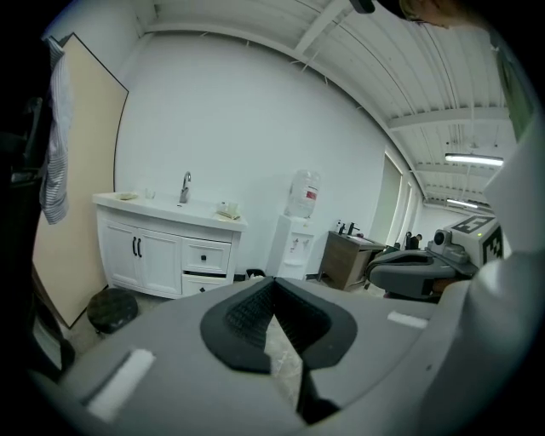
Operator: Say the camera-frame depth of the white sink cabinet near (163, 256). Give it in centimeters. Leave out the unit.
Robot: 61.0
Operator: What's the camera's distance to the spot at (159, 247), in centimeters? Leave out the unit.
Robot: 59.5
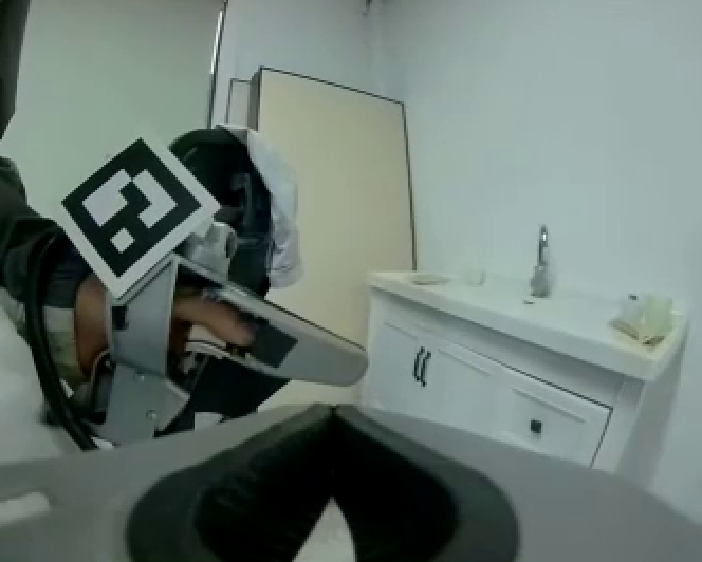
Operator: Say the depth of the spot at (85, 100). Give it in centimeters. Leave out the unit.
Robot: 128.4
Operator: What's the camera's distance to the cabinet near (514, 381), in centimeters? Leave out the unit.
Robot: 76.4
